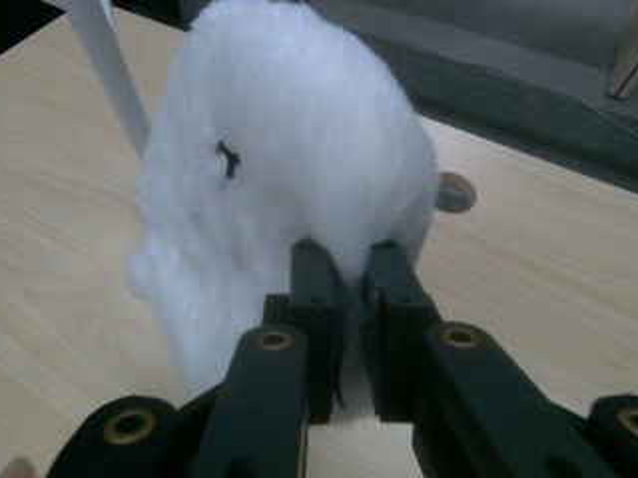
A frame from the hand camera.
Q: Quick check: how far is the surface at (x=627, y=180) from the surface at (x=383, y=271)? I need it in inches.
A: 56.4 inches
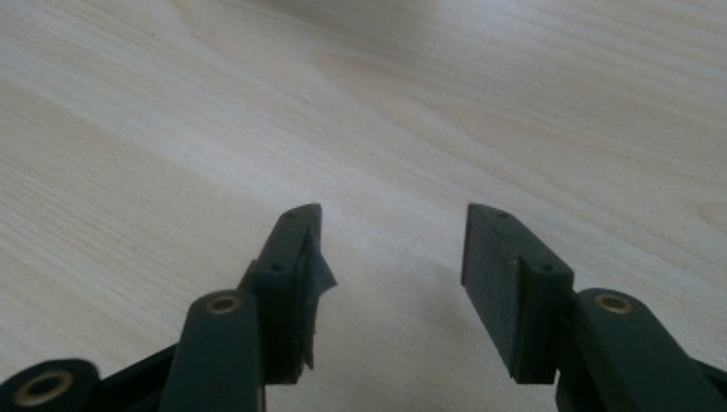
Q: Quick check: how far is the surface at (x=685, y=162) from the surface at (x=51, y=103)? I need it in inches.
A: 9.8 inches
